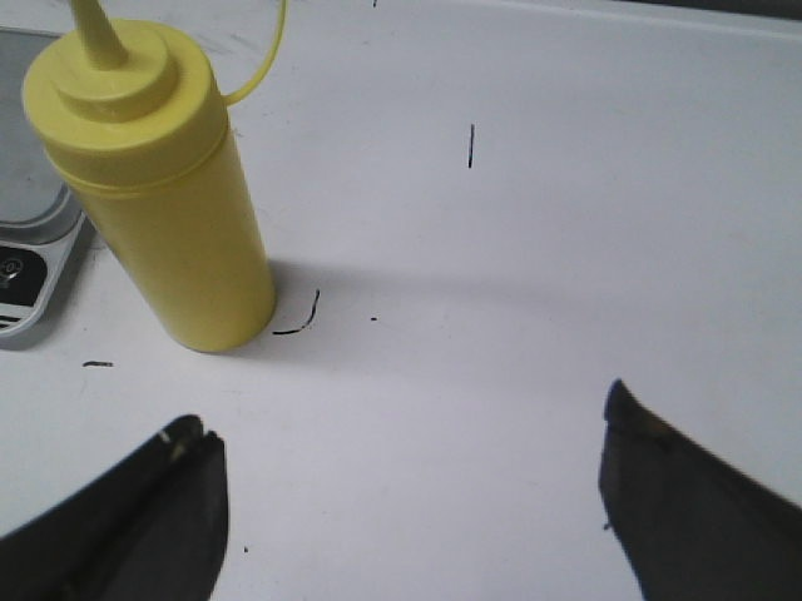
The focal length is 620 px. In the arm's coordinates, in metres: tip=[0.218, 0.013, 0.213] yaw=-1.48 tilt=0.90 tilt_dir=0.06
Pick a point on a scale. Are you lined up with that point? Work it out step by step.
Scale: at (40, 213)
Going straight down, the gripper lands at: (402, 578)
Error right in the picture ~ -0.189 m
Error up in the picture ~ 0.174 m
Picture right, in the arm's axes = (cos(yaw), sin(yaw)) = (cos(-1.48), sin(-1.48)) = (0.091, -0.996)
Picture up, in the arm's axes = (-sin(yaw), cos(yaw)) = (0.996, 0.091)
Move = error right * picture right + error up * picture up = -0.189 * (0.091, -0.996) + 0.174 * (0.996, 0.091) = (0.156, 0.204) m
New position = tip + move = (0.218, 0.013) + (0.156, 0.204) = (0.374, 0.217) m
Distance to move = sqrt(0.156**2 + 0.204**2) = 0.257 m
Lined up (within 0.02 m)? 0.257 >= 0.02, so no
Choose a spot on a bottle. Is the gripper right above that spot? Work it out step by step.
Bottle: at (123, 100)
Going straight down, the gripper lands at: (402, 578)
Error right in the picture ~ -0.087 m
Error up in the picture ~ 0.117 m
Picture right, in the arm's axes = (cos(yaw), sin(yaw)) = (cos(-1.48), sin(-1.48)) = (0.091, -0.996)
Picture up, in the arm's axes = (-sin(yaw), cos(yaw)) = (0.996, 0.091)
Move = error right * picture right + error up * picture up = -0.087 * (0.091, -0.996) + 0.117 * (0.996, 0.091) = (0.109, 0.097) m
New position = tip + move = (0.218, 0.013) + (0.109, 0.097) = (0.327, 0.110) m
Distance to move = sqrt(0.109**2 + 0.097**2) = 0.146 m
Lined up (within 0.02 m)? 0.146 >= 0.02, so no
